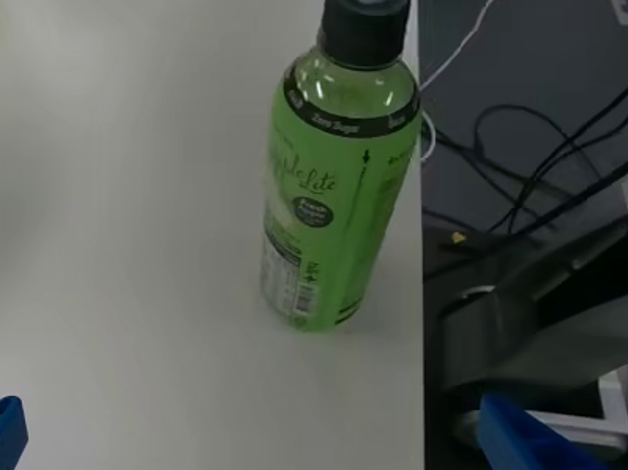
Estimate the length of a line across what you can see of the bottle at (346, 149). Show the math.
Actual span ≈ 6.0 cm
Edges: (268, 142), (410, 156)
Span in pixels = √((410 − 268)² + (156 − 142)²) = 143 px
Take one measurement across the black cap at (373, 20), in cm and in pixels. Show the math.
Actual span ≈ 2.9 cm
Edges: (324, 12), (405, 26)
Span in pixels = √((405 − 324)² + (26 − 12)²) = 82 px
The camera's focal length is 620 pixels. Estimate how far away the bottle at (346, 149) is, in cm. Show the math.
Distance = focal length × actual span ÷ span in pixels = 620 × 6.0 ÷ 143 = 26.0 cm
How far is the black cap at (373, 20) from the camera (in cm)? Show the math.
Distance = focal length × actual span ÷ span in pixels = 620 × 2.9 ÷ 82 = 21.9 cm
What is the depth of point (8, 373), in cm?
35.3
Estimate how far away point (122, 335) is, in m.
0.368
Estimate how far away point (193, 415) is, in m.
0.341
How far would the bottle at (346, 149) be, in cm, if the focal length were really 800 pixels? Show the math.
Distance = focal length × actual span ÷ span in pixels = 800 × 6.0 ÷ 143 = 33.6 cm
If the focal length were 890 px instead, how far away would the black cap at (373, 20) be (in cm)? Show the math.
Distance = focal length × actual span ÷ span in pixels = 890 × 2.9 ÷ 82 = 31.5 cm
